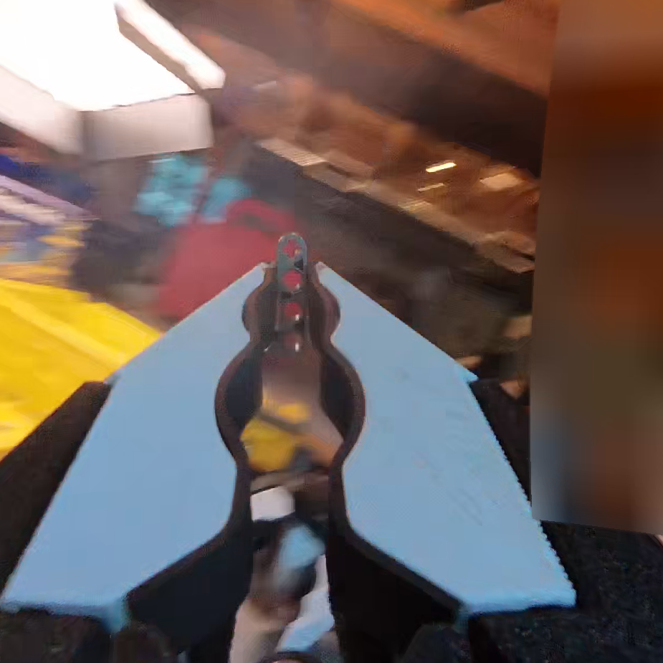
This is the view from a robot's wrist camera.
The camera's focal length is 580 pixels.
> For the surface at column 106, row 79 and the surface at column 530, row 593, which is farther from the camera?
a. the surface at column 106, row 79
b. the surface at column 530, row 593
a
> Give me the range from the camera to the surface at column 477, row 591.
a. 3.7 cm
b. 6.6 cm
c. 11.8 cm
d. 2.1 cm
b
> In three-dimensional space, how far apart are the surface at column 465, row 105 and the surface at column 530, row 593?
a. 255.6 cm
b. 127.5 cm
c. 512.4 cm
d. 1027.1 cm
c
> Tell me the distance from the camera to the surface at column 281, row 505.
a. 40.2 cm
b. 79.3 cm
a
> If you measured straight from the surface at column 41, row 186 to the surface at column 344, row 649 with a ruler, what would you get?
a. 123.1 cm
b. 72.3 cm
b
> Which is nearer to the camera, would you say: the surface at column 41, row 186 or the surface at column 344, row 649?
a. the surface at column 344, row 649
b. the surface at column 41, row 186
a
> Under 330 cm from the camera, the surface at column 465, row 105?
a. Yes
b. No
b
